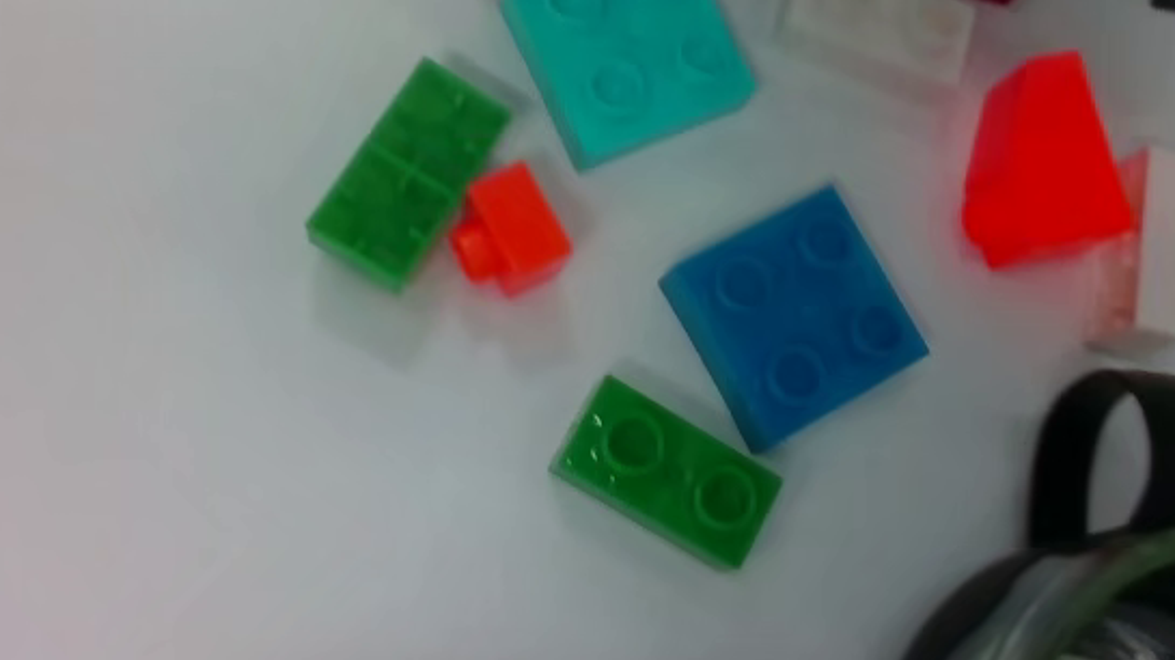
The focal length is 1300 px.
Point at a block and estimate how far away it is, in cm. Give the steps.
Location: (798, 315)
Edge pixels: (744, 227), (842, 405)
Apparent span = sqrt((842 - 744)**2 + (405 - 227)**2) = 203 px
True span ~ 3.2 cm
Depth = focal length * true span / apparent span = 1300 * 3.2 / 203 = 20.5 cm
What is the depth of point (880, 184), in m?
0.223
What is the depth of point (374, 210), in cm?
19.3
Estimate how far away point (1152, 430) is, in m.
0.213
